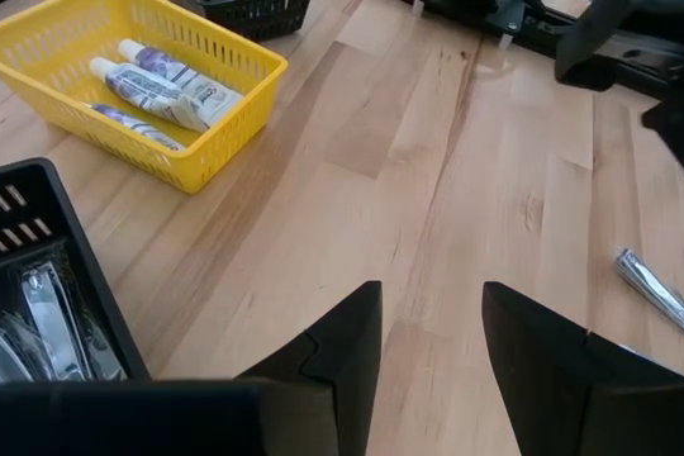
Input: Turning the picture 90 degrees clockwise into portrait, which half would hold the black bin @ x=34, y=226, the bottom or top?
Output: top
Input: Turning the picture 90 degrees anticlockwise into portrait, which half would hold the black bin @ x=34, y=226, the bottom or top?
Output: bottom
